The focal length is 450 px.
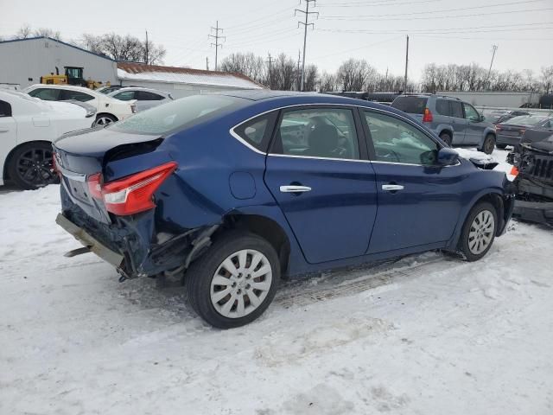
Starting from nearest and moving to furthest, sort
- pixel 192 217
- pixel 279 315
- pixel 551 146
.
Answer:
pixel 192 217
pixel 279 315
pixel 551 146

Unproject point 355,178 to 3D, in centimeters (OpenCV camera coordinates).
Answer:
(63, -23, 359)

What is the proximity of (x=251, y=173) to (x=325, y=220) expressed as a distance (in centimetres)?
75

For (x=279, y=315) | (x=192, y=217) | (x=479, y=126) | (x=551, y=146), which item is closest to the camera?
(x=192, y=217)

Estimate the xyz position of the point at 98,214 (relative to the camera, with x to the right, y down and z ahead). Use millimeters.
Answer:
(-1208, 50, 3035)

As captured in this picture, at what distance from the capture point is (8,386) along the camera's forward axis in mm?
2527

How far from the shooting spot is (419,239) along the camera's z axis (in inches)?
165

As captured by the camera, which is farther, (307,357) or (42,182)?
(42,182)

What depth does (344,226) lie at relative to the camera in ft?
11.7

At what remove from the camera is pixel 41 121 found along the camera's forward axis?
22.7 ft

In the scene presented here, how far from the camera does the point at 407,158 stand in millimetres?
4039

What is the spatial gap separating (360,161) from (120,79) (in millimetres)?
45256

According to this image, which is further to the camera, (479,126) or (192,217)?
(479,126)

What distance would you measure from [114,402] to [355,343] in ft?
5.25

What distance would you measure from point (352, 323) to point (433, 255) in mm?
2018

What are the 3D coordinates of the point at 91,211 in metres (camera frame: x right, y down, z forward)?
(-1.29, 0.03, 3.13)

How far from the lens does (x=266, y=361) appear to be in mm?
2885

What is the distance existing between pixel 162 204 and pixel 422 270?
2878 mm

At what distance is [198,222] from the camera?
290cm

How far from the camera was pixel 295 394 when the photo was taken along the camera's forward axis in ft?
8.46

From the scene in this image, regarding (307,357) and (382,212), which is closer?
(307,357)

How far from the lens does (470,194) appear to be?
14.8 ft

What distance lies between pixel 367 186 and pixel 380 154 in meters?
0.36
